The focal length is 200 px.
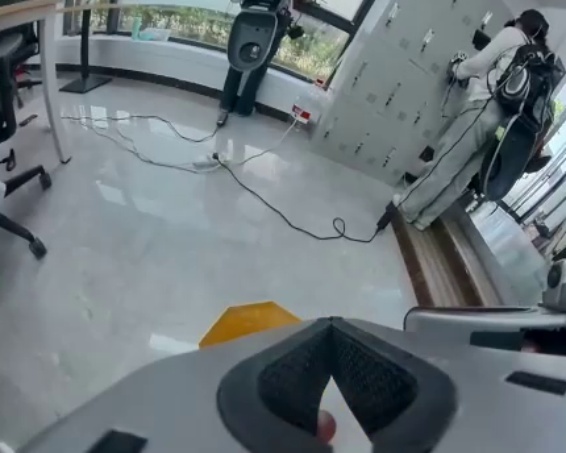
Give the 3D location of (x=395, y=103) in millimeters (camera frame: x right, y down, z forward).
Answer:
(837, -978, 1226)

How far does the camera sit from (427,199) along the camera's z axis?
1073 mm

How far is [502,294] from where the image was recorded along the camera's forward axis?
828mm

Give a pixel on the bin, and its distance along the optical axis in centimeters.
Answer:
(246,321), 43.4 centimeters

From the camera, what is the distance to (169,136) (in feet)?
3.911

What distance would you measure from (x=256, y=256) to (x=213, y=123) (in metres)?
1.198

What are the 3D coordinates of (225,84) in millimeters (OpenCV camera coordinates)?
(-536, -1194, 1501)

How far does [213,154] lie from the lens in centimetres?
110.8

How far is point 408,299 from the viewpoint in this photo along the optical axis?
899mm

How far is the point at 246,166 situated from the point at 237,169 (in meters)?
0.070

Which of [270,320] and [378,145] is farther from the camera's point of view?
[378,145]

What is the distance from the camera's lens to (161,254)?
2.359ft

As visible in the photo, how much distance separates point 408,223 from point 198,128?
5.439ft

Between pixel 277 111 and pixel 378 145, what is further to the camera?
pixel 277 111

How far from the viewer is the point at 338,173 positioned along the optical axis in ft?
5.112

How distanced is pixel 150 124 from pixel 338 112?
4.529ft

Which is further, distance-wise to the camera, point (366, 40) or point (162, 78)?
point (162, 78)

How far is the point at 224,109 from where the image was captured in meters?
1.620
